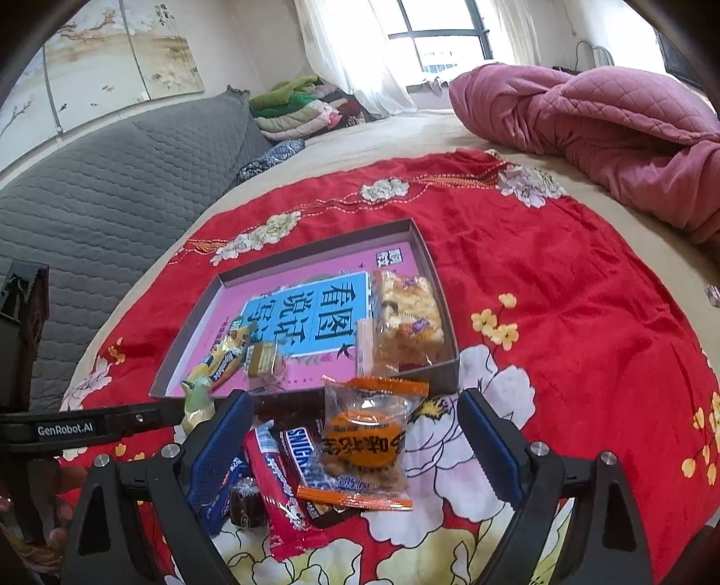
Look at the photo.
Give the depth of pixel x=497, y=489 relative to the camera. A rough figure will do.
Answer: About 3 inches.
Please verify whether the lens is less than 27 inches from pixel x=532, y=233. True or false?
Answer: True.
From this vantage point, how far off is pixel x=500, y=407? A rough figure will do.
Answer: About 6 inches.
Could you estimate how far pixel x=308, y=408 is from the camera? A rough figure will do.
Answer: About 8 inches.
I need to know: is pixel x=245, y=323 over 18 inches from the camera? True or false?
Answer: False.
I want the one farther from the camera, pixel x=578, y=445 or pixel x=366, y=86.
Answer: Pixel x=366, y=86.
